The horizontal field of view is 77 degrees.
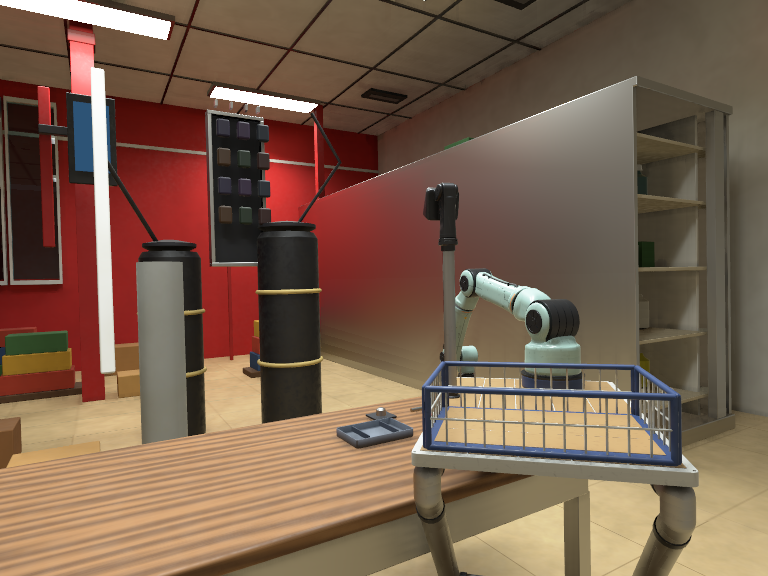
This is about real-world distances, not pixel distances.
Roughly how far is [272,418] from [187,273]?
1.370 m

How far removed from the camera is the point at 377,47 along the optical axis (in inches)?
242.58

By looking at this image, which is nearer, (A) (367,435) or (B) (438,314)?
(A) (367,435)

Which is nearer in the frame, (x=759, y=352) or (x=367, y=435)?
(x=367, y=435)

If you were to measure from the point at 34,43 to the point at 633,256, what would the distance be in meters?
6.996

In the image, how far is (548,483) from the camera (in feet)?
4.777

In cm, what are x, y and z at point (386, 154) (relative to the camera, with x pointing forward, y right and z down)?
(967.3, 5.0, -265.5)

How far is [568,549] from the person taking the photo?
5.180 ft

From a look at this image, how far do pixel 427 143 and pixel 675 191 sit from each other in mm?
5026

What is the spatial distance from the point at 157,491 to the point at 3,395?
5563 millimetres

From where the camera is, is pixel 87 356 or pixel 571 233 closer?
pixel 571 233

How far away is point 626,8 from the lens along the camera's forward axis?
527.6 centimetres

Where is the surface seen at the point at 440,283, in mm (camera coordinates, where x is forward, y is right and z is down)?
(5201, 604, -48)

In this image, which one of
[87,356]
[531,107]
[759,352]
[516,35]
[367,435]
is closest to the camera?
[367,435]

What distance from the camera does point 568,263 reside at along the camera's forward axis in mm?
3784

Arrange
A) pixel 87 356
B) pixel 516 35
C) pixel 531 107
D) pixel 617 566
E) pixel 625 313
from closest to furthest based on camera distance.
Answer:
pixel 617 566 → pixel 625 313 → pixel 87 356 → pixel 516 35 → pixel 531 107

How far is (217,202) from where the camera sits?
3982 mm

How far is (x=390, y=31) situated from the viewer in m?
5.770

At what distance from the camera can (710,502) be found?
2.714 metres

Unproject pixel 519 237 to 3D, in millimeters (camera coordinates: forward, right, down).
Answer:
(4213, 1174, -437)

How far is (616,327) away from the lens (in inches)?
135.78

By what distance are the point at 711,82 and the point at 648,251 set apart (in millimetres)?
1925

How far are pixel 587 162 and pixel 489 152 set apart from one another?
1086 mm
